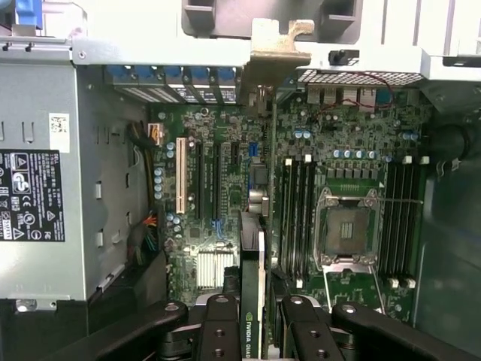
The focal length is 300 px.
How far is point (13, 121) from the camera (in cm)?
19.5
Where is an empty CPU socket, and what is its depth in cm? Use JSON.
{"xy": [346, 229], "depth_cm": 35.6}
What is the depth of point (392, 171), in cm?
34.4
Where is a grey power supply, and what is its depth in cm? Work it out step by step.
Location: (38, 195)
Edge pixels: (73, 67), (73, 300)
Span in the image = 300 - 67 = 233 px
Real span ~ 16.3 cm
Depth = focal length * real span / span in the image = 300 * 16.3 / 233 = 21.0 cm
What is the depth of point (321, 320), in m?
0.098
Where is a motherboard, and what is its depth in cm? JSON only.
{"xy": [226, 143], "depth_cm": 34.3}
